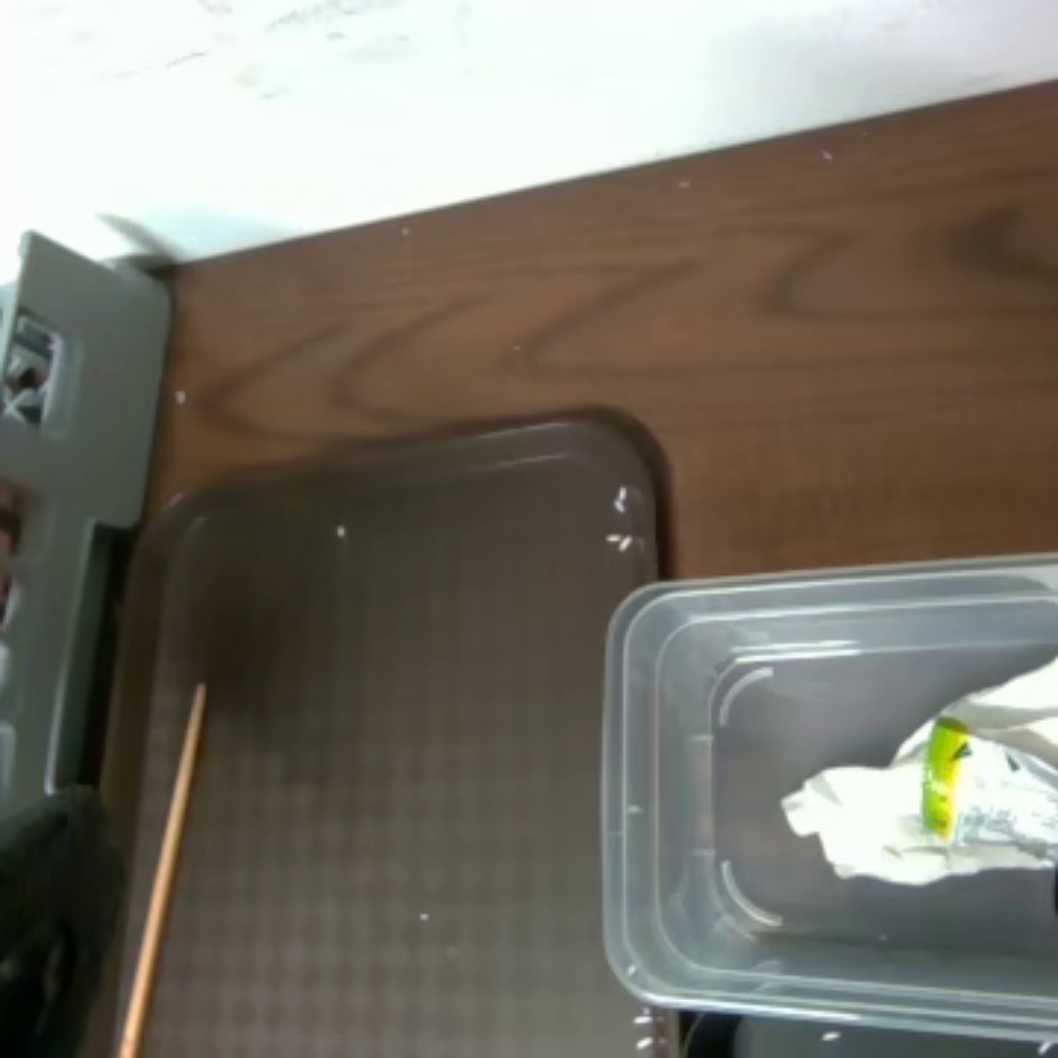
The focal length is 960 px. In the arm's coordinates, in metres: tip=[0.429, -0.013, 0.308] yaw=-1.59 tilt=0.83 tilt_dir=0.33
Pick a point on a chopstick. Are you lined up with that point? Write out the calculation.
Chopstick: pixel (189, 750)
Where the gripper would land if lowered vertically: (855, 867)
Gap right in the image ≈ -0.327 m
Gap up in the image ≈ 0.053 m
Image right, in the arm's axes = (cos(yaw), sin(yaw)) = (cos(-1.59), sin(-1.59)) = (-0.019, -1.000)
Image up, in the arm's axes = (-sin(yaw), cos(yaw)) = (1.000, -0.019)
Move = gap right · image right + gap up · image up = -0.327 · (-0.019, -1.000) + 0.053 · (1.000, -0.019) = (0.059, 0.326) m
Target = tip + move = (0.429, -0.013) + (0.059, 0.326) = (0.488, 0.313) m
Length of the move = √(0.059² + 0.326²) = 0.331 m
Lined up (within 0.02 m)? 0.331 ≥ 0.02, so no
